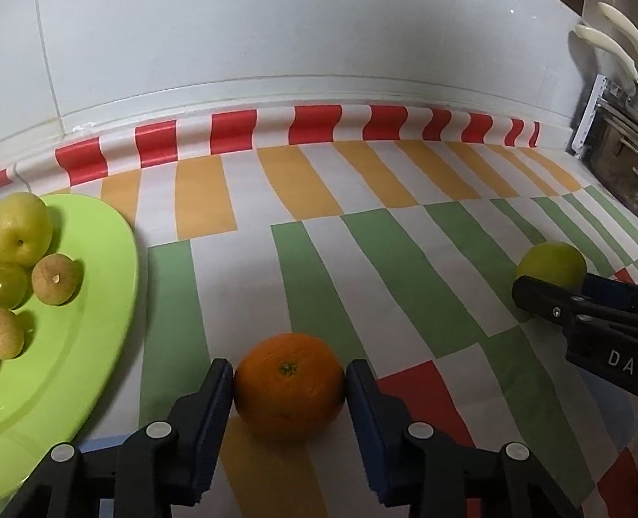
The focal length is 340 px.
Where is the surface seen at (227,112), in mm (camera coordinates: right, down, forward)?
(-73, -123, 252)

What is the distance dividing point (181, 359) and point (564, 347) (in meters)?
0.219

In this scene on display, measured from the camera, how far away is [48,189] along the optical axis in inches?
8.74

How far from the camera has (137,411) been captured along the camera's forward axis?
11.5cm

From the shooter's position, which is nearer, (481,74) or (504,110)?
(481,74)

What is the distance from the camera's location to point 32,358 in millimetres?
117

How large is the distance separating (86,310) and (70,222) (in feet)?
0.270

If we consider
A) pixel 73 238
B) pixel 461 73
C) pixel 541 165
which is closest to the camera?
pixel 73 238

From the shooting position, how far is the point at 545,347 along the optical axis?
0.529ft

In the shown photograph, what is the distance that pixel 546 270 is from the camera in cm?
15.8

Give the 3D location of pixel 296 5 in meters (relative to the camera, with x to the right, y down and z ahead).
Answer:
(-0.013, -0.216, 0.224)

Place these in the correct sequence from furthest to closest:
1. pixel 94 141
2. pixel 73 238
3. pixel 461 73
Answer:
pixel 461 73 → pixel 94 141 → pixel 73 238

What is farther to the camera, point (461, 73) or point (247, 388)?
point (461, 73)

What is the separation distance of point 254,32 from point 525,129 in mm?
367

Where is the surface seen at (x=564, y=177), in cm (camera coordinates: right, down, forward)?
(32.3, -11.2, 34.1)

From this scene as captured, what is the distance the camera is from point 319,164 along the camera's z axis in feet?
0.894

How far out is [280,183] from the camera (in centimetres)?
24.6

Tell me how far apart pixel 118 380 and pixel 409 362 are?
0.445 feet

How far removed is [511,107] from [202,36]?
391 mm

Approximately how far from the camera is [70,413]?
0.308 feet

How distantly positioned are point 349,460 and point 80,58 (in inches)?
12.78

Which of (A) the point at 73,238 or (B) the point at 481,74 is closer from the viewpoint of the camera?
(A) the point at 73,238

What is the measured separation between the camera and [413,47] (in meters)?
0.284
